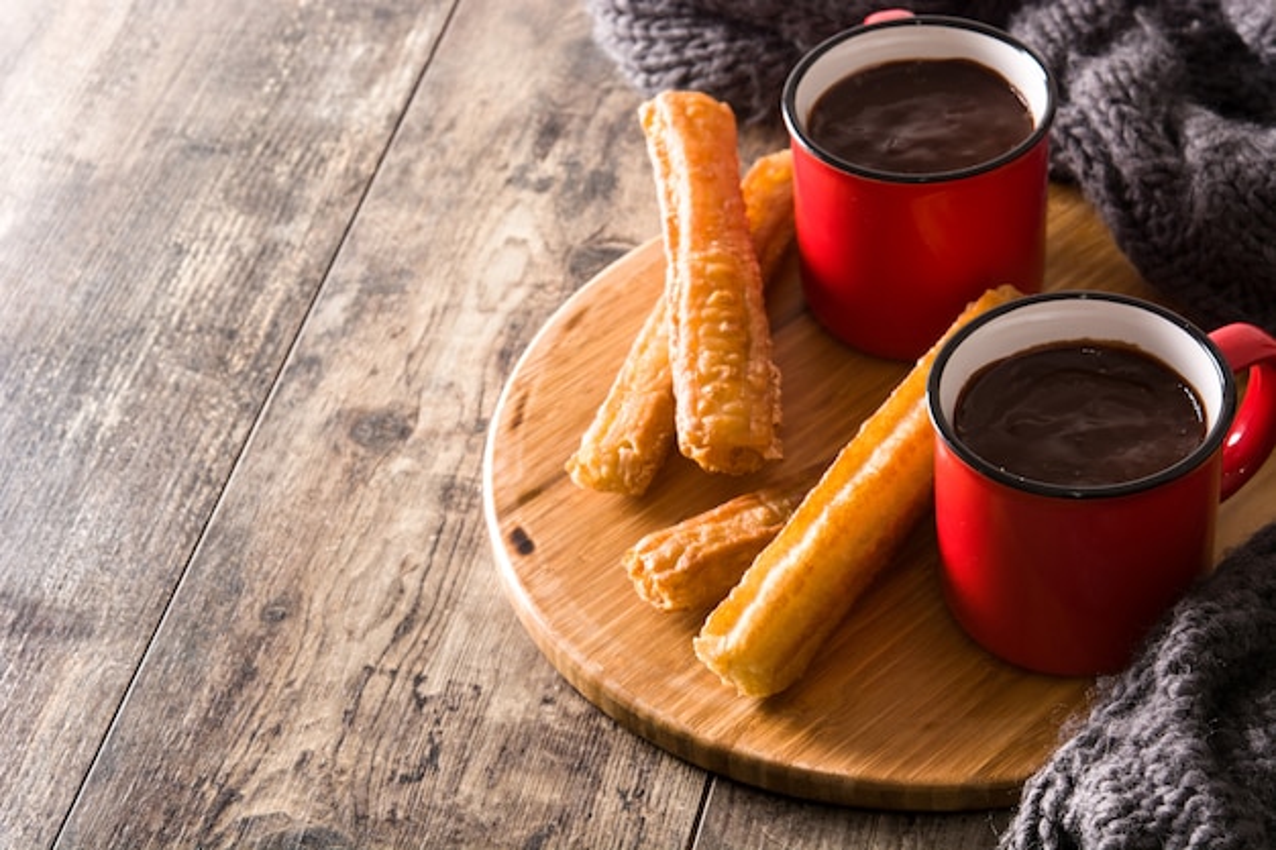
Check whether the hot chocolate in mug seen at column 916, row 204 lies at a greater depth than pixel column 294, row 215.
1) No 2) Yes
1) No
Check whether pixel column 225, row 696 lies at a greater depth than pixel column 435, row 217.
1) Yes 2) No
2) No
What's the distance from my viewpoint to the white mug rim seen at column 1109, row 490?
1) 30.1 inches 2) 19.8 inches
1) 30.1 inches
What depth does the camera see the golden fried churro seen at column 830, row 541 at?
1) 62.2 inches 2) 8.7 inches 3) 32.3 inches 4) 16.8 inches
3) 32.3 inches
